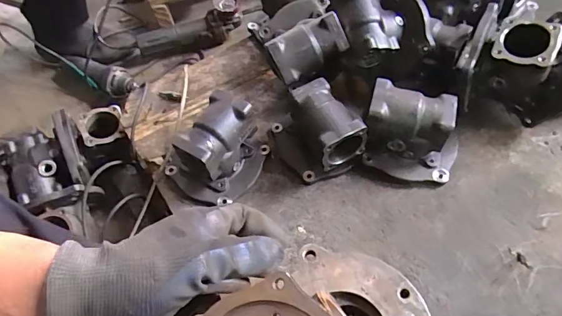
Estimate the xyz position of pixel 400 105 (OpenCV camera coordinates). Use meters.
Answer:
(0.179, -0.079, 0.624)

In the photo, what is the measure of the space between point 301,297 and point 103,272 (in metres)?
0.16

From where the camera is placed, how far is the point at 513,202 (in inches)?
25.29

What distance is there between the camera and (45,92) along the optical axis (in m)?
1.13

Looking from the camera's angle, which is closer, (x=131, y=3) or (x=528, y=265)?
(x=528, y=265)

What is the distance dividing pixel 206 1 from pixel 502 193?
0.94 m

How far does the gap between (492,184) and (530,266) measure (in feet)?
0.44

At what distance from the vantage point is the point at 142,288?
0.24m

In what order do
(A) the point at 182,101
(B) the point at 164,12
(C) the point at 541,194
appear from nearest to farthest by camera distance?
(C) the point at 541,194 < (A) the point at 182,101 < (B) the point at 164,12

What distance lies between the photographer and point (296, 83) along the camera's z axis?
711 millimetres

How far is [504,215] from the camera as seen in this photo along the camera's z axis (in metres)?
0.63

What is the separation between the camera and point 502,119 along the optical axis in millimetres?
741

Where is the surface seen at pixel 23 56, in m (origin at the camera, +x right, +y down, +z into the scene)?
(-0.718, -0.283, 1.159)

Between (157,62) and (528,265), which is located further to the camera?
(157,62)

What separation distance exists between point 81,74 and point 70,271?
3.182ft

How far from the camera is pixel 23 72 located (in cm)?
114.4

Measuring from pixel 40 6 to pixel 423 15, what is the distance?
85.3cm

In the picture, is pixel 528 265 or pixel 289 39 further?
pixel 289 39

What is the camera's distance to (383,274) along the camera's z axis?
455 millimetres

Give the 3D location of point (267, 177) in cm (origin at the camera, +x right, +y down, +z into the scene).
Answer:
(-2.3, 3.3, 71.0)

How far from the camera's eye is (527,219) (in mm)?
626

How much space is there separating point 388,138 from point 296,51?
20.3 cm

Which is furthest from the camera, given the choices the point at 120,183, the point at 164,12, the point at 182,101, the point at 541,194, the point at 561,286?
the point at 164,12
